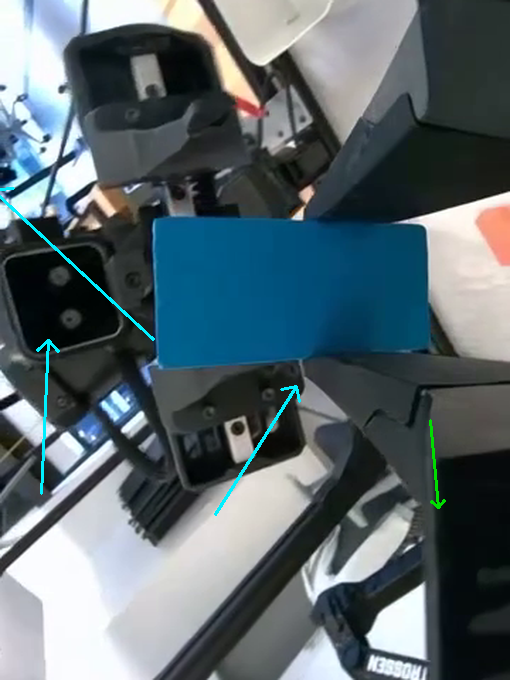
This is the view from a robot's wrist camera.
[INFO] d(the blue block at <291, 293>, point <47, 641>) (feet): 14
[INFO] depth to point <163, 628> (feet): 11
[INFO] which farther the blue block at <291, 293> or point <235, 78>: point <235, 78>
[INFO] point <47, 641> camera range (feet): 11
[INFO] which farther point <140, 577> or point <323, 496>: point <140, 577>
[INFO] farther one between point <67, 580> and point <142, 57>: point <67, 580>
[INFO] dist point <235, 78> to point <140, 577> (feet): 12
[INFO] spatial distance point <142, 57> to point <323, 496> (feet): 2
